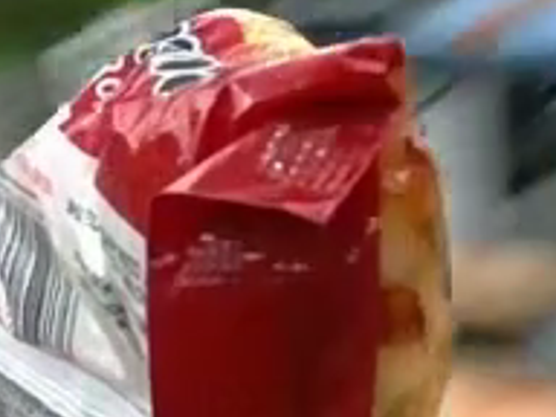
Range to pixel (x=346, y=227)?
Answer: 6.5cm
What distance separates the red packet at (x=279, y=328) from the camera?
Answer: 6.6cm
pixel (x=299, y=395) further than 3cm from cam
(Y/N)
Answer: Y
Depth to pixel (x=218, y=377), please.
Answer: 6.6cm
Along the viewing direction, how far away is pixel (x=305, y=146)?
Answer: 6.9cm
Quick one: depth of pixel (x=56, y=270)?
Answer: 11.5cm
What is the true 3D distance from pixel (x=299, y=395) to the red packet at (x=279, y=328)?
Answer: 0.5cm
